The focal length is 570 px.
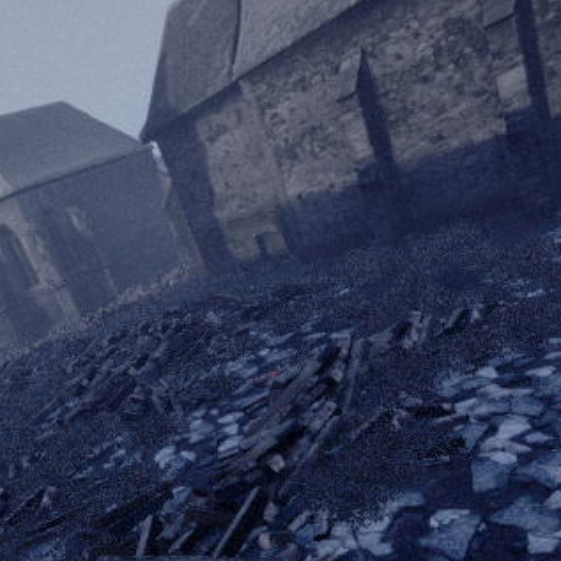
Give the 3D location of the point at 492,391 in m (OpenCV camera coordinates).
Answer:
(2.68, 1.51, 7.69)

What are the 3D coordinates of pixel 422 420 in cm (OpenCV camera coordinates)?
(169, 176, 710)

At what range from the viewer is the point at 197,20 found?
25.0 metres

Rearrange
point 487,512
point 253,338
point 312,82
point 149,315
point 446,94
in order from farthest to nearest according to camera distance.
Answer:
point 149,315
point 312,82
point 446,94
point 253,338
point 487,512

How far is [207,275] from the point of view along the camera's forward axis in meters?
27.8

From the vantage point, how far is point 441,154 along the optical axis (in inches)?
715

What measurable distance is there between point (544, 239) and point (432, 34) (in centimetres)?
712

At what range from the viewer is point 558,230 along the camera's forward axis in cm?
1407

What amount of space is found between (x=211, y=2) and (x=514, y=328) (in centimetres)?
2044

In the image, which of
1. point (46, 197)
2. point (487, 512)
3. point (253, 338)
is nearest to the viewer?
point (487, 512)

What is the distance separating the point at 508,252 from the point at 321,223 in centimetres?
926

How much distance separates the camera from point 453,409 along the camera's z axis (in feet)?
24.4

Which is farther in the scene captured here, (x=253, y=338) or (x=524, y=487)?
(x=253, y=338)

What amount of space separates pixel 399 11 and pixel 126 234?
21.2 m

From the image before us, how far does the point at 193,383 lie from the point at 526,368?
6764 mm

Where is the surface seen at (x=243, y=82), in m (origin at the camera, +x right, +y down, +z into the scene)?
(-1.50, -6.74, 21.34)

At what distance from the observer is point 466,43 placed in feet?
55.3

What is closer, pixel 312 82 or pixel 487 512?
pixel 487 512

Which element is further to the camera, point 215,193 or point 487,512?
point 215,193

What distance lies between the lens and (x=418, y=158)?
732 inches

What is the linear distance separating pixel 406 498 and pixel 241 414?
169 inches

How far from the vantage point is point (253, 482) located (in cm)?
678

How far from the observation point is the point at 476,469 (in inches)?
242
